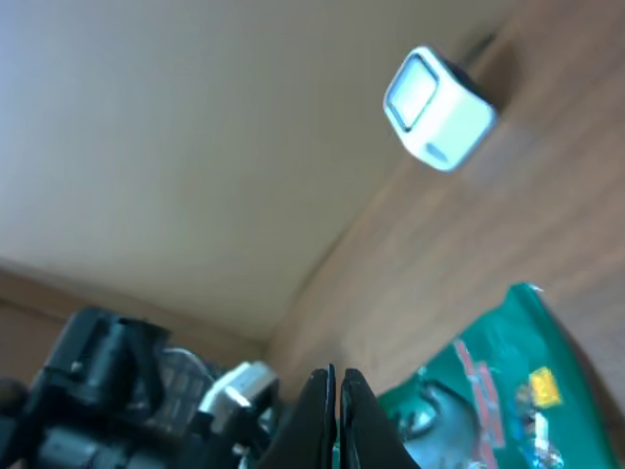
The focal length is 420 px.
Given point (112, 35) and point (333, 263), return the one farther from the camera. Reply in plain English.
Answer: Point (333, 263) is the farther one.
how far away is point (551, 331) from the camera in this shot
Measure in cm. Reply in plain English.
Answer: Maybe 25.2 cm.
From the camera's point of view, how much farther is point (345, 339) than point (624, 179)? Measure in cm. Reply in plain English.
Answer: Something like 35.4 cm.
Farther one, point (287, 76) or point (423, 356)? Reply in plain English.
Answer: That would be point (287, 76).
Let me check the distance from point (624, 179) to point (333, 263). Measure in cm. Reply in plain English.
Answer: About 58.6 cm, straight-line.
